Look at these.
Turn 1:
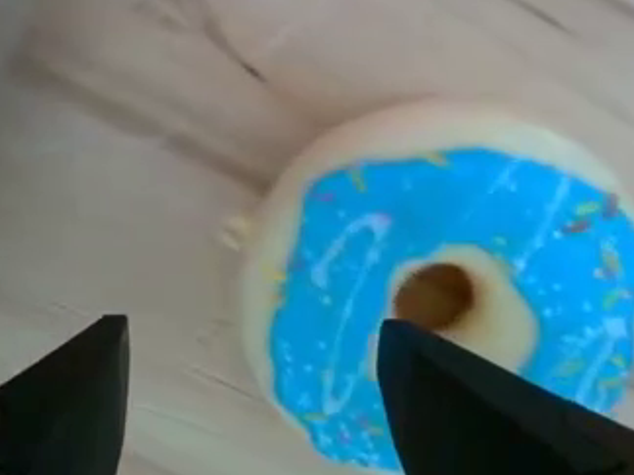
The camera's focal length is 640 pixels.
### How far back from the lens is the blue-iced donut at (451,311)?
5.4 inches.

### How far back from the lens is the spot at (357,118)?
5.6 inches.

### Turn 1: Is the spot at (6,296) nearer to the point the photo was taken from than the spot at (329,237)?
Nope.

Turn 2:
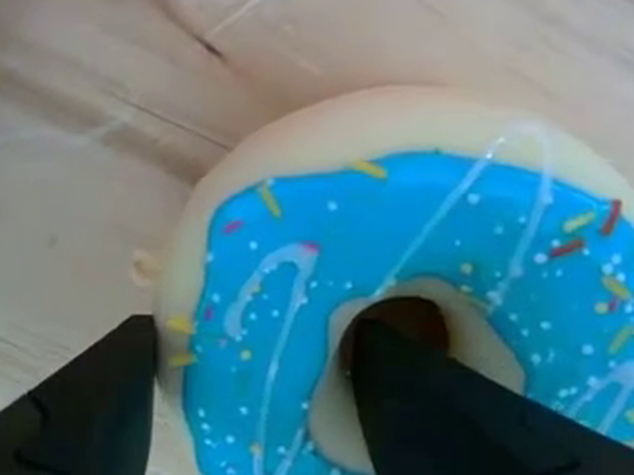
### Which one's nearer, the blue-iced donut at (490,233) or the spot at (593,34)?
The blue-iced donut at (490,233).

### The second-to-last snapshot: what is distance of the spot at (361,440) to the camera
5.1 inches.

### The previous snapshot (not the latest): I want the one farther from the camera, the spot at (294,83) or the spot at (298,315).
The spot at (294,83).

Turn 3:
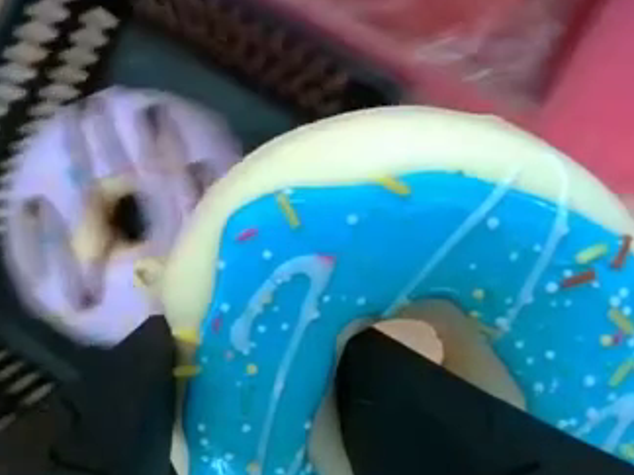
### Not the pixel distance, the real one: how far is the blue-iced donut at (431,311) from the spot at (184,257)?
1.5 inches.

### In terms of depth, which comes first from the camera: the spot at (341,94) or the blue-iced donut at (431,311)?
The blue-iced donut at (431,311).

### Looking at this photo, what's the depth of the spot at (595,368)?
4.0 inches.

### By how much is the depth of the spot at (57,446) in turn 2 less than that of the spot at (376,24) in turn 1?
3.1 inches.

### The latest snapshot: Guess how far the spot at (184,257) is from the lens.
3.7 inches.

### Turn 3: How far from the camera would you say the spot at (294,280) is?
3.5 inches.

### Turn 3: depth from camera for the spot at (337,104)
7.3 inches.

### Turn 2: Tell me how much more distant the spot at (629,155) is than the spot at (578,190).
1.1 inches.

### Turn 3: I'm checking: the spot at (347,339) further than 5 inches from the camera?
Nope.

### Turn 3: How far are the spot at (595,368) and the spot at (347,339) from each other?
1.4 inches.

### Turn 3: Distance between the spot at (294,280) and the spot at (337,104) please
4.2 inches.

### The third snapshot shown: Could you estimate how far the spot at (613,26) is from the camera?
7.6 inches.

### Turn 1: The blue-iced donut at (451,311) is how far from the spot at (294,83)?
2.3 inches.

